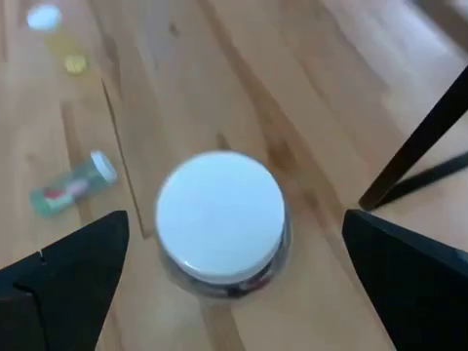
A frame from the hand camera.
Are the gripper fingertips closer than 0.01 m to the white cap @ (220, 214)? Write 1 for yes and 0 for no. 0
